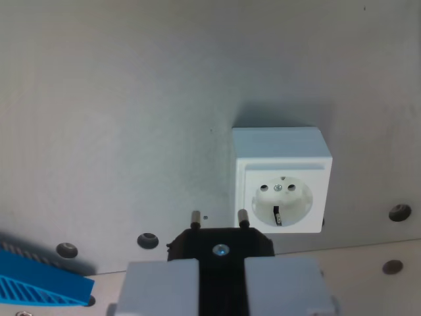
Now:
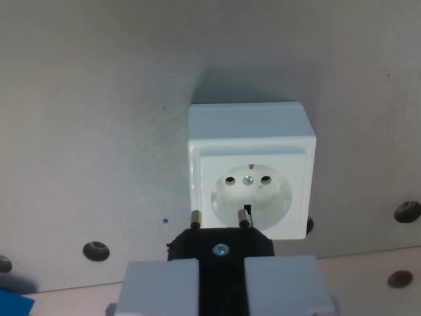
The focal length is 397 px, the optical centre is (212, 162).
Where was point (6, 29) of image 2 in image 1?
[95, 69]
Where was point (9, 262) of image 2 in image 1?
[75, 249]
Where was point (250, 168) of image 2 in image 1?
[282, 179]
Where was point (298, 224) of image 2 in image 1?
[316, 222]
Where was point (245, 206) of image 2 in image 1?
[274, 207]
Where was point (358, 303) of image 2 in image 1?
[358, 287]
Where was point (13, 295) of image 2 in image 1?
[77, 276]
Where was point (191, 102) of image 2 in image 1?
[232, 126]
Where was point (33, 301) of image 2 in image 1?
[93, 281]
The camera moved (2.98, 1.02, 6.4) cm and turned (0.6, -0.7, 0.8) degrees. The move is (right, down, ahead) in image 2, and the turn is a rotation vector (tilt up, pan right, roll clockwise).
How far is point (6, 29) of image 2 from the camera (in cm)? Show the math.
Match in image 1: (95, 69)
Lens distortion: small
Without the rotation = (95, 69) rotated by (-0.6, 0.7, -0.8) degrees = (99, 75)
Parallax in x = 99 − 6 = 93 px
Pixels from centre = 99 − 212 = -113 px
Depth = (focal length × move right − pixels from centre × move ahead) ÷ parallax = (397 × 2.98 − (-113) × 6.4) ÷ 93 = (1183.06 − (-723.2)) ÷ 93 = 1906.26 ÷ 93 = 20.5 cm
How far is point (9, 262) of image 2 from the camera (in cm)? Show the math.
Match in image 1: (75, 249)
Lens distortion: small
Without the rotation = (75, 249) rotated by (-0.6, 0.7, -0.8) degrees = (81, 255)
Parallax in x = 81 − 9 = 72 px
Pixels from centre = 81 − 212 = -131 px
Depth = (focal length × move right − pixels from centre × move ahead) ÷ parallax = (397 × 2.98 − (-131) × 6.4) ÷ 72 = (1183.06 − (-838.4)) ÷ 72 = 2021.46 ÷ 72 = 28.1 cm
